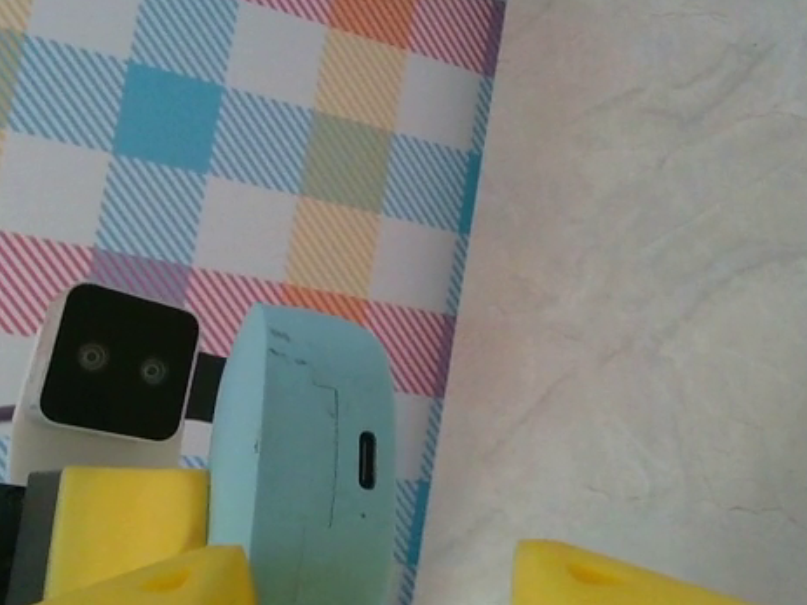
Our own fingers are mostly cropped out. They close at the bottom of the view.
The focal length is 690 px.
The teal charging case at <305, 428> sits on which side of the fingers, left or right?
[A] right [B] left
B
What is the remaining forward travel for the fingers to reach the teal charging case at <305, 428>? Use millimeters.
16 mm.
